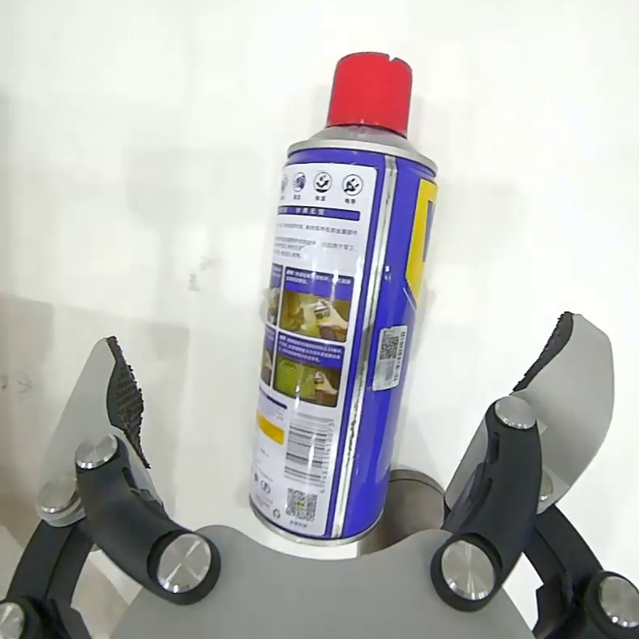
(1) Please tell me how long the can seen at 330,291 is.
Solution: 7.5 in
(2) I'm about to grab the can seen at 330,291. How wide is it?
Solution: 2.2 in
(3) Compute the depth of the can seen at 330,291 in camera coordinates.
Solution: 5.5 in
